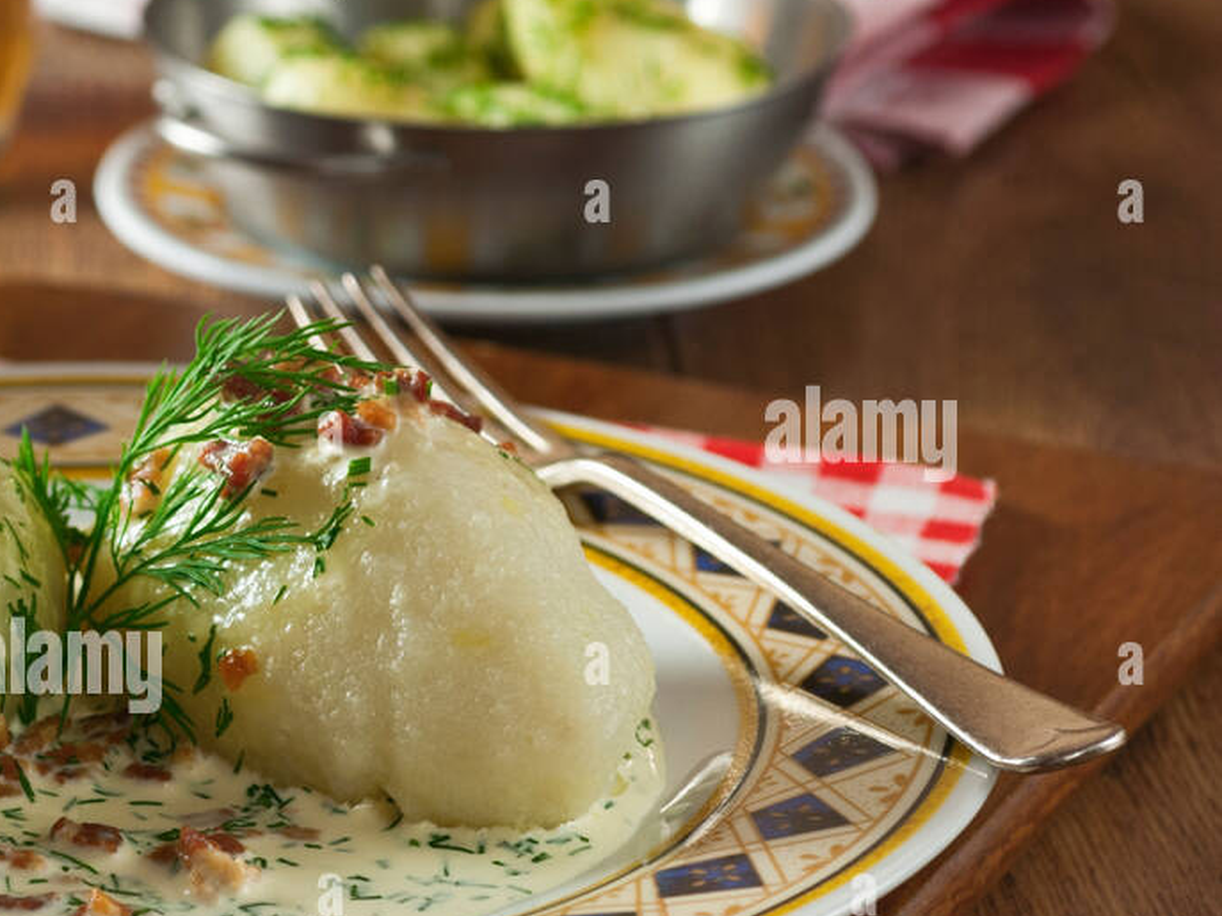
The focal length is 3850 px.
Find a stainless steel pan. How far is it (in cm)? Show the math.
Location: (484, 169)
Opposite edges: (159, 100), (811, 112)
Size in pixels = sqrt((811 - 159)^2 + (112 - 100)^2) = 652 px
True size: about 13.6 cm
Depth = focal length * true size / size in pixels = 3850 * 13.6 / 652 = 80.3 cm
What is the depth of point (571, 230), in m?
0.798
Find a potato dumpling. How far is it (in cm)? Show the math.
Location: (413, 626)
Opposite edges: (173, 470), (618, 762)
Size in pixels = sqrt((618 - 173)^2 + (762 - 470)^2) = 532 px
True size: about 8.0 cm
Depth = focal length * true size / size in pixels = 3850 * 8.0 / 532 = 57.9 cm
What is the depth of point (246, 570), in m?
0.591
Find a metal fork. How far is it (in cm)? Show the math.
Location: (726, 539)
Opposite edges: (317, 289), (1080, 762)
Size in pixels = sqrt((1080 - 317)^2 + (762 - 289)^2) = 898 px
True size: about 14.2 cm
Depth = focal length * true size / size in pixels = 3850 * 14.2 / 898 = 60.9 cm
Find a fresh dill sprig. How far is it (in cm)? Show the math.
Location: (201, 504)
Opposite edges: (118, 628), (312, 324)
Size in pixels = sqrt((312 - 118)^2 + (628 - 324)^2) = 361 px
True size: about 5.7 cm
Depth = focal length * true size / size in pixels = 3850 * 5.7 / 361 = 60.8 cm
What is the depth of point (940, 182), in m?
0.936
